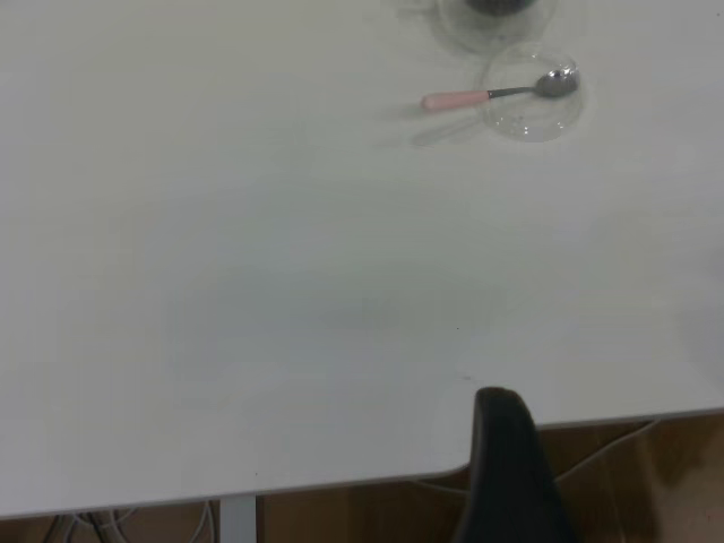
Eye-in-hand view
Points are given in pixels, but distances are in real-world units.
Straight-line distance, the spot at (416, 102) to the spot at (663, 402): 29.9cm.
Seen from the camera, the spot at (416, 102) lies further off than the spot at (663, 402) by about 11.3cm.
Measured in 3D, the distance from the spot at (377, 29) to the spot at (76, 394) is 38.7cm.
The spot at (582, 92) is at a depth of 57.7cm.
